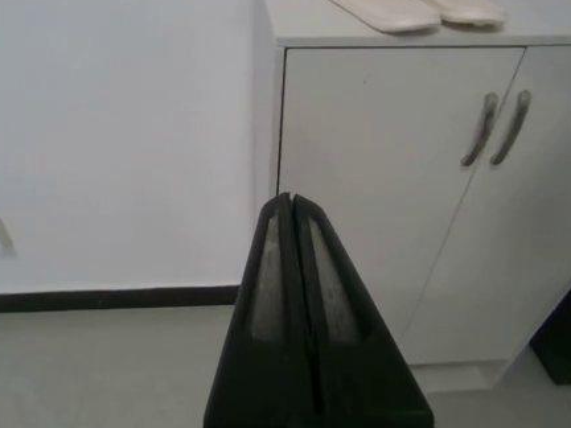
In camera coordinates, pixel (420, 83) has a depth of 497 mm.
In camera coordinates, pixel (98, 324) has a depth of 1055 mm.
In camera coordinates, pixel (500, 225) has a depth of 669 mm.
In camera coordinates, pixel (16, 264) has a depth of 972 mm.
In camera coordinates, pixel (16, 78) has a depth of 714 mm.
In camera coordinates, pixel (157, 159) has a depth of 846 mm.
